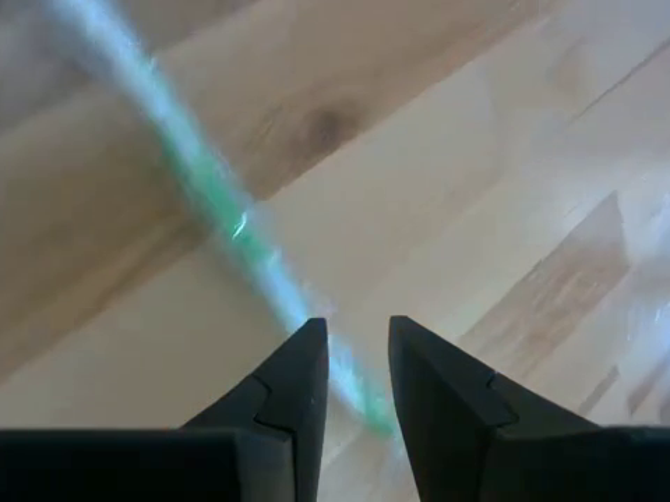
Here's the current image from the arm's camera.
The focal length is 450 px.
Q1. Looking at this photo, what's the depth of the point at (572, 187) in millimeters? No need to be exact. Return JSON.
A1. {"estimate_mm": 193}

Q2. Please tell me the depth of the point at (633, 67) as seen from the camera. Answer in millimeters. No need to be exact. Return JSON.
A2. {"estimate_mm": 200}

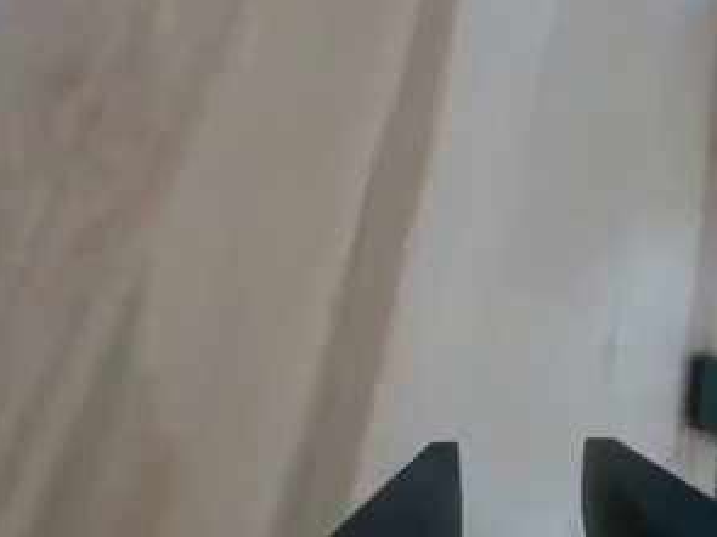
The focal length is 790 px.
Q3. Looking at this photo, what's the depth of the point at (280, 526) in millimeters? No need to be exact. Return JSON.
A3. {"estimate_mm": 175}

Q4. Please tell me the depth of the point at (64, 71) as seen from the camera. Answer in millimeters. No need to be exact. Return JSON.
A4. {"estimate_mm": 178}

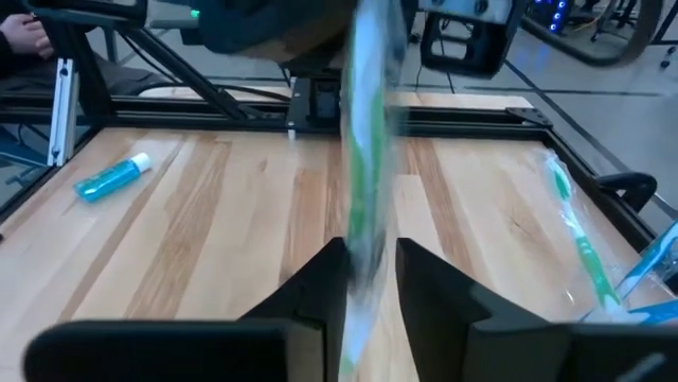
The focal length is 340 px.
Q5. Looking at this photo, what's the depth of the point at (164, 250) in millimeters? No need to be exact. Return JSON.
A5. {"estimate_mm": 365}

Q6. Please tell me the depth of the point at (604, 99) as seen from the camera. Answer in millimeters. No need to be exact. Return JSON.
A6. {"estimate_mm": 2812}

